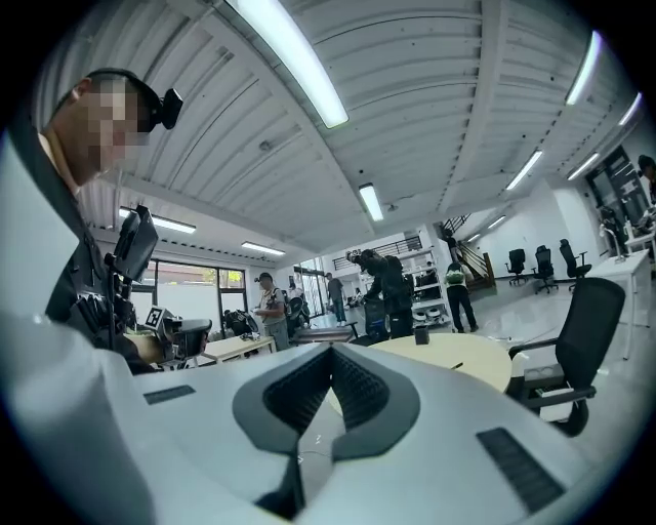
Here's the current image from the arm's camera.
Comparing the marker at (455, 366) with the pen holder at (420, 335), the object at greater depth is the pen holder.
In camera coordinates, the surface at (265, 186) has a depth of 2.0 metres.
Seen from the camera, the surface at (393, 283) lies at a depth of 1.7 metres.
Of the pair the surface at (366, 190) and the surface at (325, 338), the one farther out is the surface at (325, 338).
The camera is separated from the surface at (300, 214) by 3.0 metres.
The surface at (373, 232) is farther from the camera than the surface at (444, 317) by 1.0 metres.
